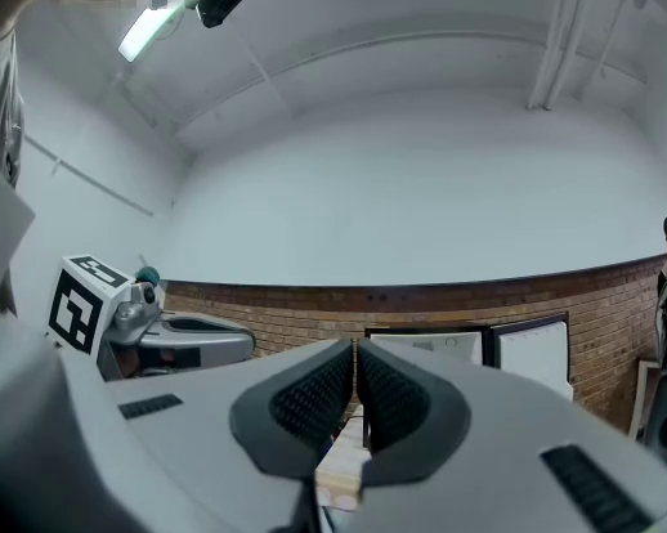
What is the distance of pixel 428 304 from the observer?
98.3 cm

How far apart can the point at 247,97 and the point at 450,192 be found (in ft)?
6.791

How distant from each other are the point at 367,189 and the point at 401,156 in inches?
13.18

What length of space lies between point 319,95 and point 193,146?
74.16 inches

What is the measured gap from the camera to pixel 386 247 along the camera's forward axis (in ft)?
3.296

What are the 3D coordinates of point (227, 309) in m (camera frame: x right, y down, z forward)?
(-0.855, 0.356, 1.482)

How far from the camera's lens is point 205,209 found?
1.703 metres

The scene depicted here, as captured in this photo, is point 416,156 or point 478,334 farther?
point 416,156

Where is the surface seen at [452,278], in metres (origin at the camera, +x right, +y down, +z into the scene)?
(0.581, 0.070, 0.853)

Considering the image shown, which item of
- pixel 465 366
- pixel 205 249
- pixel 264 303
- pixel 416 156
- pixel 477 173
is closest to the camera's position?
pixel 465 366

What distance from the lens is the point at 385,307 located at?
3.497 ft

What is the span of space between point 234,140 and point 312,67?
1.213 metres

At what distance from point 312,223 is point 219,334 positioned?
109.0cm

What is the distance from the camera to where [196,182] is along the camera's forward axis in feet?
6.377

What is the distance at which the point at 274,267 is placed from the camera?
1230mm

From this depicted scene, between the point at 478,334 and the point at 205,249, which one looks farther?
the point at 205,249

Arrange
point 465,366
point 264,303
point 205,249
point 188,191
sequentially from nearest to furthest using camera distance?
point 465,366 < point 264,303 < point 205,249 < point 188,191

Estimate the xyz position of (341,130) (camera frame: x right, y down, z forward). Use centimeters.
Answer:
(4.9, -107.8, 132.9)

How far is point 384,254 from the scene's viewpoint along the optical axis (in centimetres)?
100.2

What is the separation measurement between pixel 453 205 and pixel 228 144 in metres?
2.420

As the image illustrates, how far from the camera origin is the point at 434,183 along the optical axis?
98.3 cm

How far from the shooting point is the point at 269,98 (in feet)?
4.845

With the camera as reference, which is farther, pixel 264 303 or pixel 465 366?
pixel 264 303
